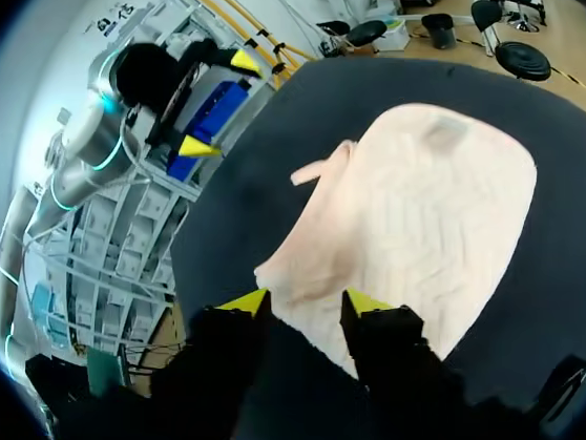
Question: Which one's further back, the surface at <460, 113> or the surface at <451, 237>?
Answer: the surface at <460, 113>

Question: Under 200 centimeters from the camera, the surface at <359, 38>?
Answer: yep

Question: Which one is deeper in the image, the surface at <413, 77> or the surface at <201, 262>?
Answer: the surface at <201, 262>

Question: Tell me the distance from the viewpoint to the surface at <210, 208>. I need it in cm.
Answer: 50.2 centimeters

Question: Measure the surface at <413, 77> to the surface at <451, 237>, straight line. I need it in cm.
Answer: 25.8 centimeters

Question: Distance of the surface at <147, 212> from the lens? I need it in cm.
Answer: 163.1 centimeters

